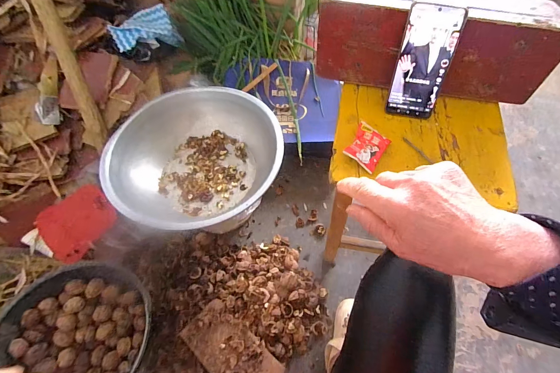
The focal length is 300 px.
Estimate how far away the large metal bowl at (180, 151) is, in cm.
71.6
